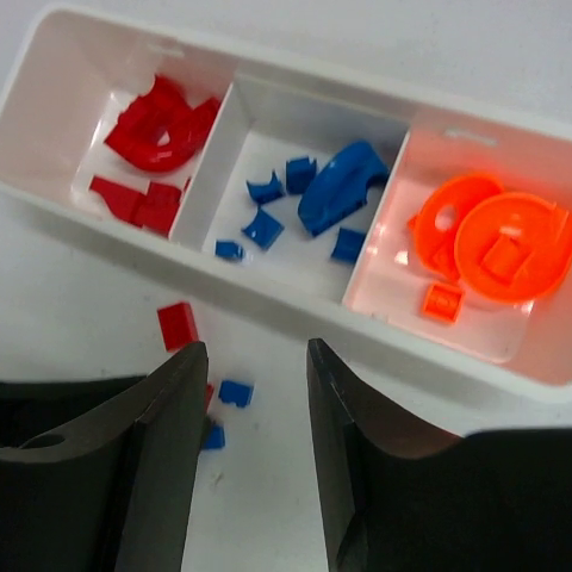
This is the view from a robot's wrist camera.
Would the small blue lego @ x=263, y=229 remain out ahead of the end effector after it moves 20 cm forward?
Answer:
Nope.
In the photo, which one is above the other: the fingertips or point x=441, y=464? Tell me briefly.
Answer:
The fingertips appear above point x=441, y=464 in the photo.
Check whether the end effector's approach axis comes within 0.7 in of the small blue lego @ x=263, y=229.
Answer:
Nope.
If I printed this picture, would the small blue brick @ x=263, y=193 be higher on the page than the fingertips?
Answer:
Yep.
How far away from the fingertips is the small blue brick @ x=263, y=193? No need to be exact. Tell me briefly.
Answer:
From the fingertips, the distance to the small blue brick @ x=263, y=193 comes to 4 in.
